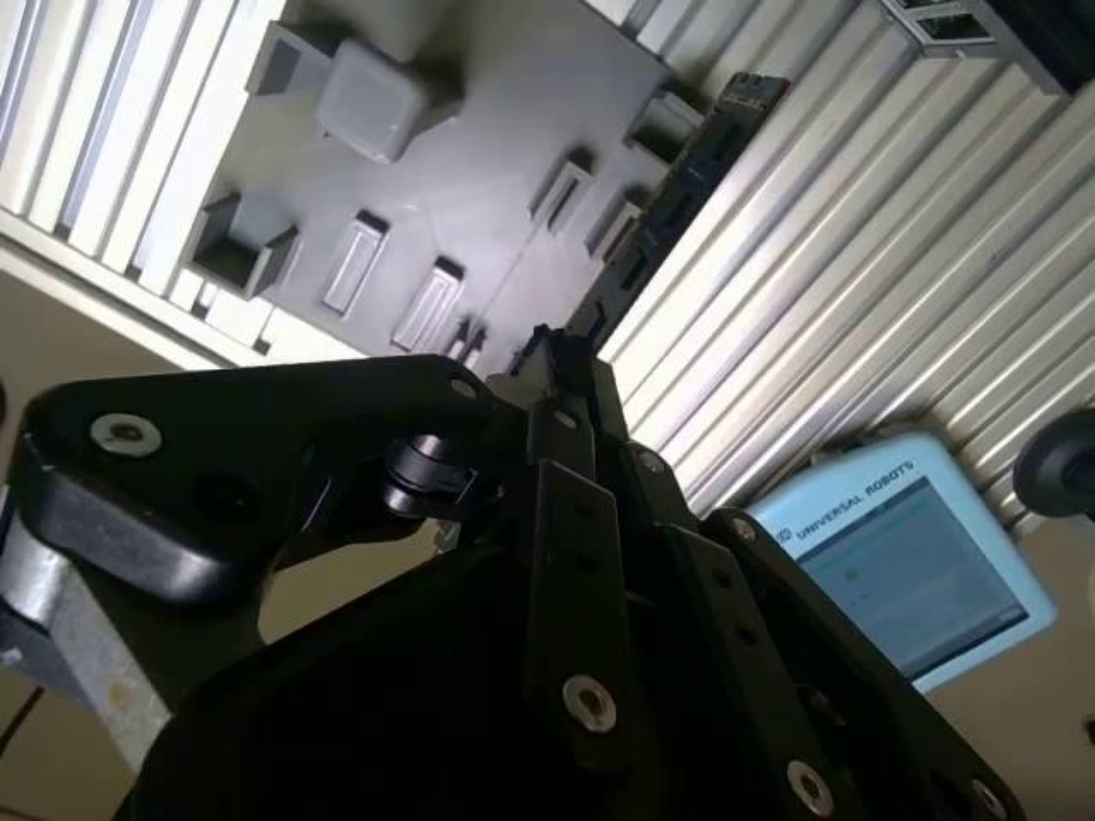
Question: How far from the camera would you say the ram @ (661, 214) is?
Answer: approx. 6.1 in

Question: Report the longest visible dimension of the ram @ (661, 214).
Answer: approx. 2.7 in

